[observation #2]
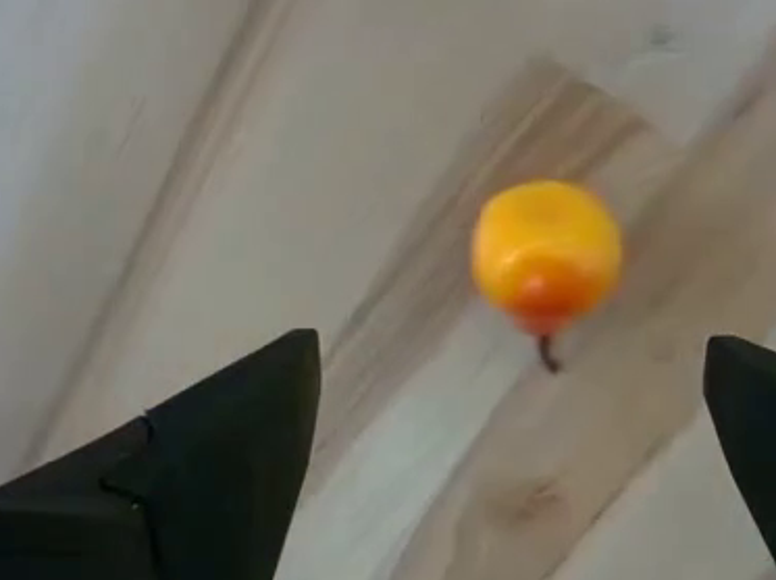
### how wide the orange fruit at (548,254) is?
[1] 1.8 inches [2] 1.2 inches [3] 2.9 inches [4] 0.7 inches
[2]

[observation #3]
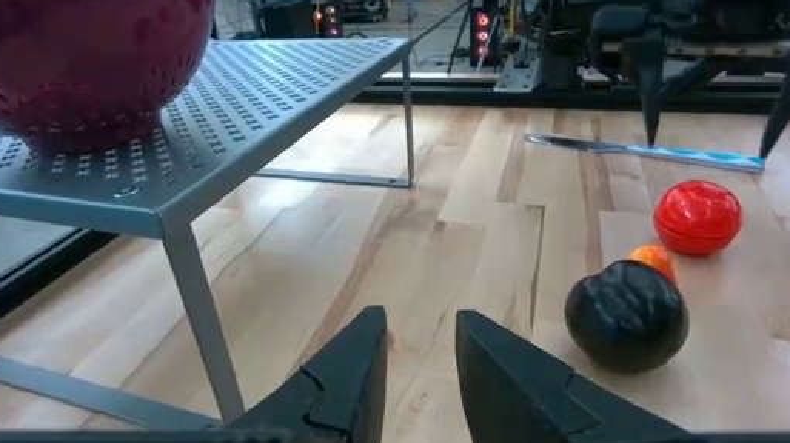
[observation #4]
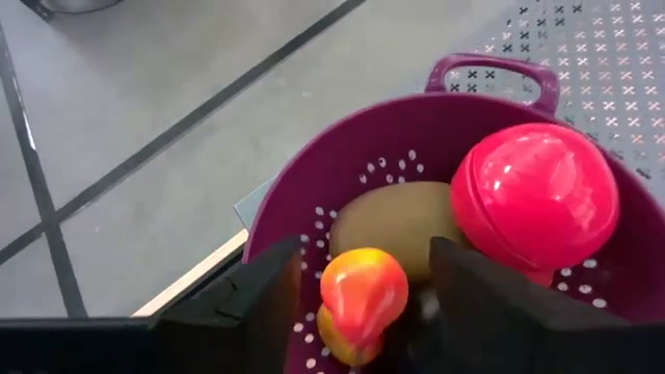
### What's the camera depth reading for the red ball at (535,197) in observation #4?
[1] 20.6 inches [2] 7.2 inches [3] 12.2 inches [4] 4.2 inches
[4]

